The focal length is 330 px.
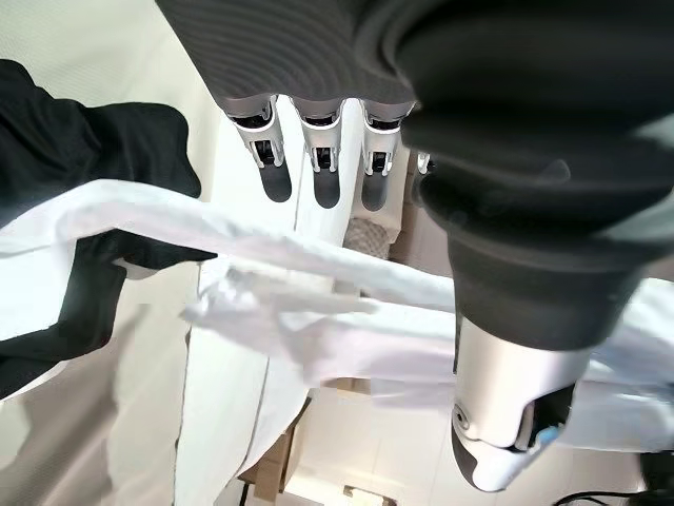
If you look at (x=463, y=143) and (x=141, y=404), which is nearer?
(x=463, y=143)

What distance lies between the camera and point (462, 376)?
0.269 ft

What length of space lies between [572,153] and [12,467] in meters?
0.54

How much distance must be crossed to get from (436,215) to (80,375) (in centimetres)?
49.5

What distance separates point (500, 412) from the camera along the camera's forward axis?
0.247 ft

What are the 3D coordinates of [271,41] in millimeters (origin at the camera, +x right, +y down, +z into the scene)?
(-15, -48, 69)

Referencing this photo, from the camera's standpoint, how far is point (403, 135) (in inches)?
2.53

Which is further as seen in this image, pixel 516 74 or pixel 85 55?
pixel 85 55

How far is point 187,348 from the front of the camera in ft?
1.95

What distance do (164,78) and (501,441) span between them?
1.660ft

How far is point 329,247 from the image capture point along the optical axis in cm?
24.8

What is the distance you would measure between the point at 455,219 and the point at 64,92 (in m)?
0.41

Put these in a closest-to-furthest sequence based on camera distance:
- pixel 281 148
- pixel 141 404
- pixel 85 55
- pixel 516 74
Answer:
1. pixel 516 74
2. pixel 281 148
3. pixel 85 55
4. pixel 141 404

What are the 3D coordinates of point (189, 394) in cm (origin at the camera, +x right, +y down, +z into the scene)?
(-29.2, 23.9, 63.2)

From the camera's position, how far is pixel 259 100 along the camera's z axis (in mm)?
106

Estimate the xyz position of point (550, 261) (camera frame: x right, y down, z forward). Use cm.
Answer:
(3.4, -0.1, 5.4)

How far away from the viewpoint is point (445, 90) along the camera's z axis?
54 millimetres

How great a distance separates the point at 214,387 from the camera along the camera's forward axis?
0.72 meters

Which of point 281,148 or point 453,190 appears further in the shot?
point 281,148

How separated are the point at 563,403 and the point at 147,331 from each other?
539 millimetres

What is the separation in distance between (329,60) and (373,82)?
11 millimetres

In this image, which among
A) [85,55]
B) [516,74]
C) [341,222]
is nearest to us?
[516,74]

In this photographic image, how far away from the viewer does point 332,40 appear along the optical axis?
0.06 metres
